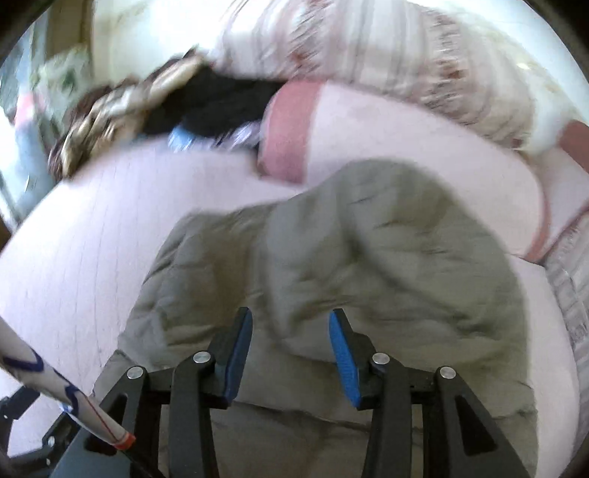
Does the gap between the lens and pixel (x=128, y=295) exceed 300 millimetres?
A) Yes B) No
B
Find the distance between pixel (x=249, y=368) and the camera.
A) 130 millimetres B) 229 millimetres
A
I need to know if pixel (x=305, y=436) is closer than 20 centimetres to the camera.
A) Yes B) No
A
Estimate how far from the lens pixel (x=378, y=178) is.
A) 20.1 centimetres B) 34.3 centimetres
A
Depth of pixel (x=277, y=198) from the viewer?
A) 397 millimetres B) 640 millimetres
A
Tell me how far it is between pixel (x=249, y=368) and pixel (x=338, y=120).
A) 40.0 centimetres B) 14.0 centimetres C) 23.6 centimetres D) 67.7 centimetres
A
